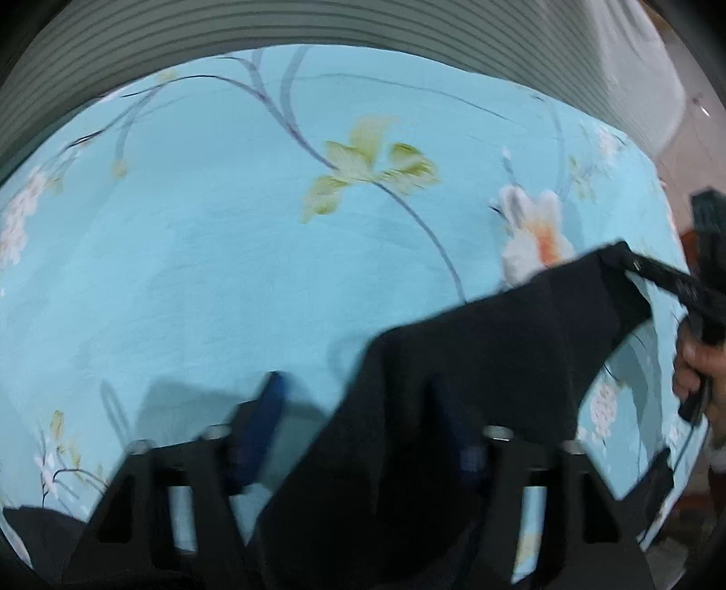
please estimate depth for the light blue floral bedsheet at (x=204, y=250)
123 millimeters

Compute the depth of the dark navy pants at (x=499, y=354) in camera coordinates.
147 millimeters

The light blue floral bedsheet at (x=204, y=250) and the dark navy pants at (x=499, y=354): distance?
169 millimeters

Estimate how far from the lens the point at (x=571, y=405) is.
154 millimeters

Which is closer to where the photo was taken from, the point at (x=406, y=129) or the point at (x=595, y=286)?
the point at (x=406, y=129)

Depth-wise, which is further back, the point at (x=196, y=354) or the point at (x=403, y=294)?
the point at (x=403, y=294)

